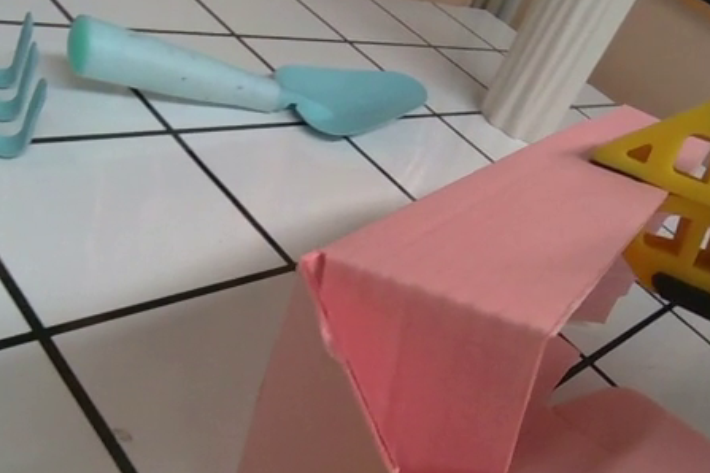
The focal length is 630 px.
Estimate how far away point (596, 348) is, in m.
0.302
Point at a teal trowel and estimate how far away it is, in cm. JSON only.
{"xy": [342, 102], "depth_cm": 36.9}
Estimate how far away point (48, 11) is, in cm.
33.3
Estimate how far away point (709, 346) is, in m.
0.347
